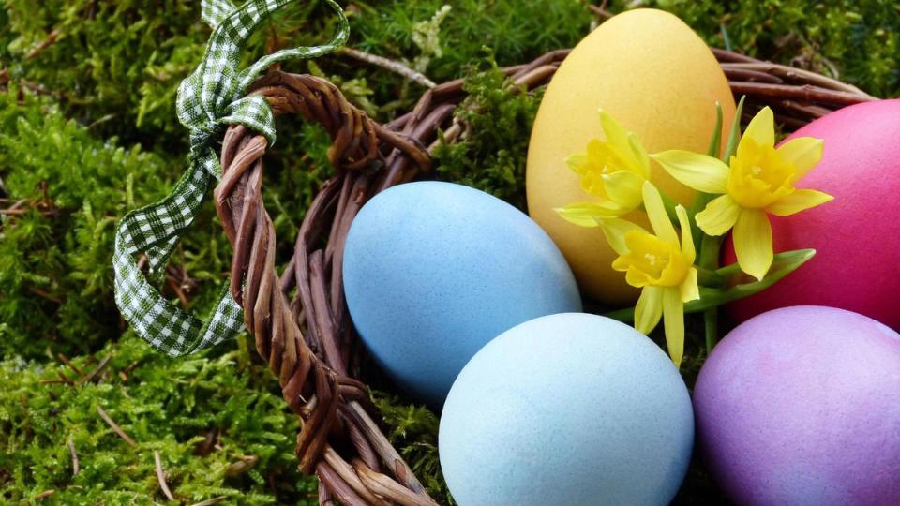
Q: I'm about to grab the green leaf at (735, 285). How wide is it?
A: 0.7 cm
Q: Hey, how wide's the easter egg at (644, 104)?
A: 3.6 cm
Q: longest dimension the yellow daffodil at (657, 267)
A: 3.5 cm
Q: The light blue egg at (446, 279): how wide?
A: 4.4 cm
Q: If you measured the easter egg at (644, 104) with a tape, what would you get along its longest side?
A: 5.6 cm
